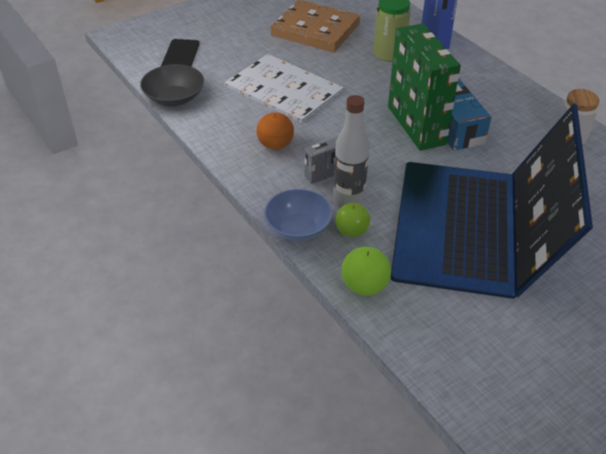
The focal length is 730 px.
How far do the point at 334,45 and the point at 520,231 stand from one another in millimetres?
709

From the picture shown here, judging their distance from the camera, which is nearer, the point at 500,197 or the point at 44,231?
the point at 500,197

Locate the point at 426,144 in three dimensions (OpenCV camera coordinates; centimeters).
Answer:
(25.4, -16.8, 150.4)

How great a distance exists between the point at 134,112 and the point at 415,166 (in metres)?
1.624

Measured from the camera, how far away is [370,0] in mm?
1954

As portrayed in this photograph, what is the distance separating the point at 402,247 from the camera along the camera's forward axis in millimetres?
1301

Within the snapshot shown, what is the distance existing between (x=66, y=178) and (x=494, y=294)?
1.742 m

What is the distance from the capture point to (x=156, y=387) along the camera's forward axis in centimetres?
194.0

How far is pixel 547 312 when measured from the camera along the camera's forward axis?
1.216m

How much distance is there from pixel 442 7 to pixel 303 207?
0.656 meters

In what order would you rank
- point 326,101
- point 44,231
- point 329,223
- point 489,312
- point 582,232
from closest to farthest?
point 582,232 < point 489,312 < point 329,223 < point 326,101 < point 44,231

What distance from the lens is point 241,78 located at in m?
1.677

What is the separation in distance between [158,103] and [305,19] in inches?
18.64

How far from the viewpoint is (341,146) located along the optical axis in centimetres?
129.1

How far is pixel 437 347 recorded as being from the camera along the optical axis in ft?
3.821

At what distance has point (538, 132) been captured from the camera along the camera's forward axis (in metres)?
1.555

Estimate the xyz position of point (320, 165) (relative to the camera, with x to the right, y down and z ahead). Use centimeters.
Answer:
(3.4, -11.9, 141.4)

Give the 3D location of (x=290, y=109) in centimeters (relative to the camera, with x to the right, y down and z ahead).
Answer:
(-2.7, -25.6, 159.4)

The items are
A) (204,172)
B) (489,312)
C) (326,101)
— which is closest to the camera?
(489,312)

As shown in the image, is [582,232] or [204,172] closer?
[582,232]

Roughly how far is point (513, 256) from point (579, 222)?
18.5 cm

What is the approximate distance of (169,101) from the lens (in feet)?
5.131

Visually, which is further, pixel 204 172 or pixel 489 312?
pixel 204 172
